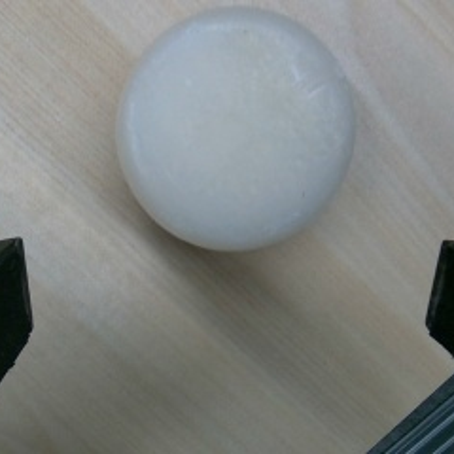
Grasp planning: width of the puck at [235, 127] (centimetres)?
Approximately 6 cm.
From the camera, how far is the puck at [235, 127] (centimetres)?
Approximately 10 cm.
